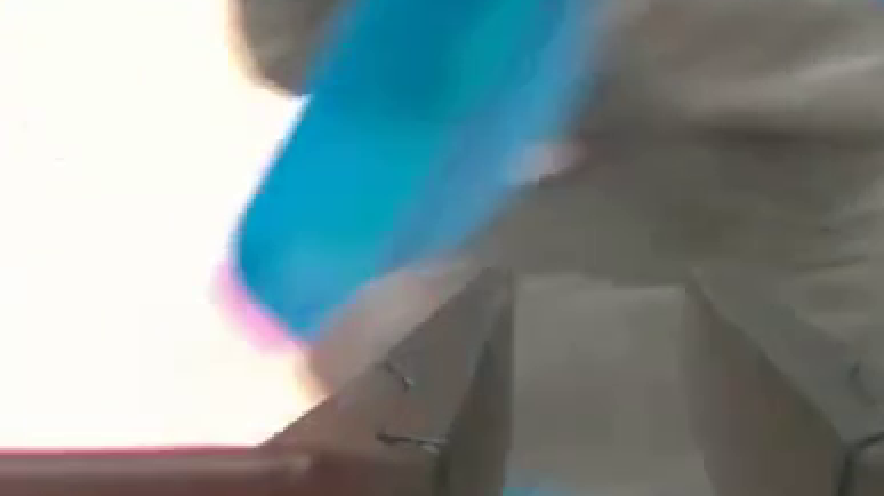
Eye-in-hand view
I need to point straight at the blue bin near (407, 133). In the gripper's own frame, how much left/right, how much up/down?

left 5.6 centimetres, down 2.5 centimetres

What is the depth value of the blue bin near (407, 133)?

roughly 26.4 centimetres

